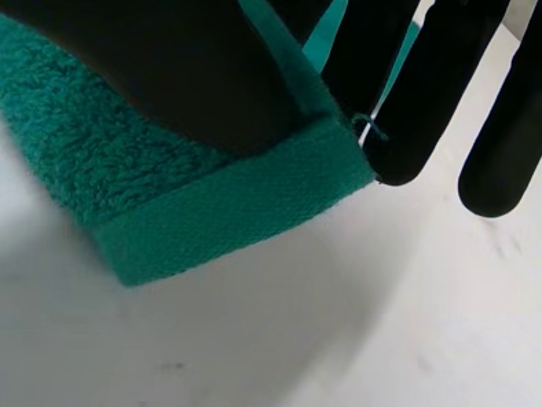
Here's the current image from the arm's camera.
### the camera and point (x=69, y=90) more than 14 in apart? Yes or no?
No

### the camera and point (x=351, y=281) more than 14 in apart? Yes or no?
No

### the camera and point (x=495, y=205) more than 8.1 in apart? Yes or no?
No

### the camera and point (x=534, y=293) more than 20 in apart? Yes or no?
No

